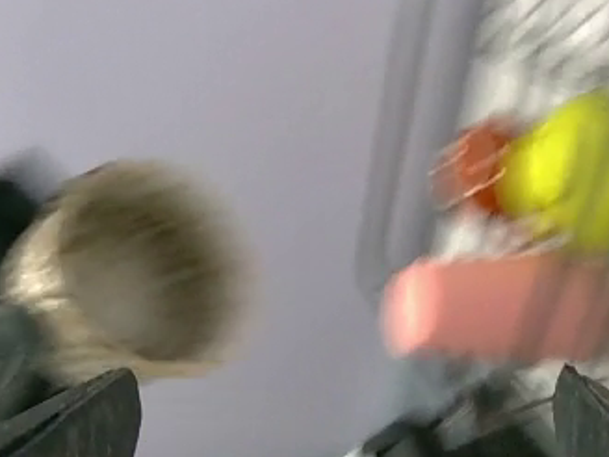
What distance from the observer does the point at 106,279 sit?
0.238 metres

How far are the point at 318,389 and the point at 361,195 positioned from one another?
0.816 feet

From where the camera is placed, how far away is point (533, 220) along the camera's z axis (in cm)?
47.5

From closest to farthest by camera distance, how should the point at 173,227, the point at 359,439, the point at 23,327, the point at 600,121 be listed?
the point at 23,327 < the point at 173,227 < the point at 600,121 < the point at 359,439

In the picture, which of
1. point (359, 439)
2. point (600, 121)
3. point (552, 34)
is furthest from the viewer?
point (359, 439)

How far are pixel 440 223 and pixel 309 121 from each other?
17.0 centimetres

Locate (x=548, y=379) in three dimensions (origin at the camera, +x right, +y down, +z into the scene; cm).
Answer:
(19.8, 12.3, 57.0)

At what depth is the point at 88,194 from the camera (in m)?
0.229

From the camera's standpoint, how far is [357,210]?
0.783m

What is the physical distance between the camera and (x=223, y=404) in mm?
840

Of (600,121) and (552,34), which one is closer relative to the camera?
(600,121)

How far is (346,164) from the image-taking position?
0.757 meters

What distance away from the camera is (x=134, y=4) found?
2.116 ft

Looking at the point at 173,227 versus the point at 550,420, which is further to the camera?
the point at 550,420

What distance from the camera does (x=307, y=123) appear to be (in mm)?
728

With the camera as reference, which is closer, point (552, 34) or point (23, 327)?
point (23, 327)

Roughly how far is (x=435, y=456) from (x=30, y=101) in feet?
1.466

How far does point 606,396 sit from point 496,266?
0.386m

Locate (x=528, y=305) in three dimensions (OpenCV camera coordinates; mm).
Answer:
(151, 52, 480)

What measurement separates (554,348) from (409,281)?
11.2cm

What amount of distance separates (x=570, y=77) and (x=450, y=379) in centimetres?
32.3

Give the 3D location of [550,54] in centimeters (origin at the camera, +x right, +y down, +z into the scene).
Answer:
(19.8, -13.9, 58.3)

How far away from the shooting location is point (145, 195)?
24.0 cm
